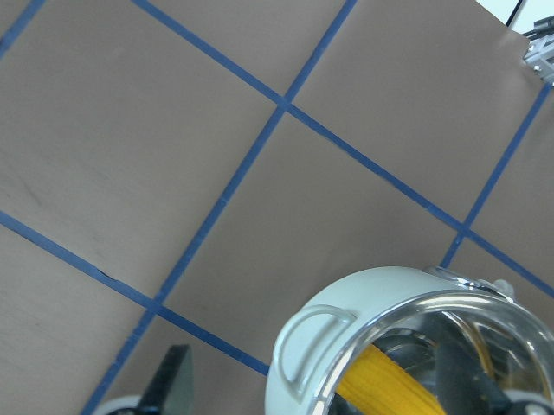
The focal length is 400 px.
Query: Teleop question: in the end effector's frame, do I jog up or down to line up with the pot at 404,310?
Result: For pointing at the pot at 404,310, the required vertical shift in gripper coordinates is down.
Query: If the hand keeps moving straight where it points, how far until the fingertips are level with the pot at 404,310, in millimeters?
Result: Only counting the approach direction, the pot at 404,310 is forward of the fingertip plane by 123 millimeters.
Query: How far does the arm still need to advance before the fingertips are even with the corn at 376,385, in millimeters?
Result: Along the tool axis, the corn at 376,385 sits beyond the tool tip by 149 millimeters.
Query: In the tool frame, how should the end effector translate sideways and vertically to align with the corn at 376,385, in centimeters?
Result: To center the corn at 376,385 on the tool axis, the gripper moves 6.5 centimeters to the right and 10.0 centimeters down.
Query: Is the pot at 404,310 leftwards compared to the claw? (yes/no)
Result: no
